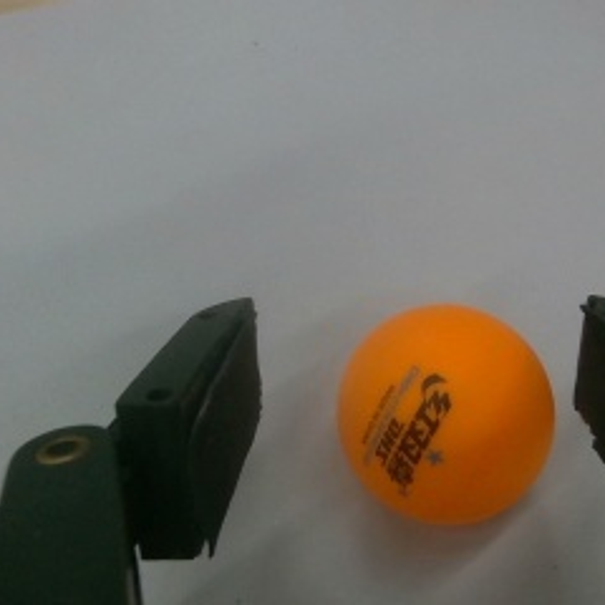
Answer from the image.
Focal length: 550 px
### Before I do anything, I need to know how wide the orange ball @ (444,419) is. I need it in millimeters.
37 mm

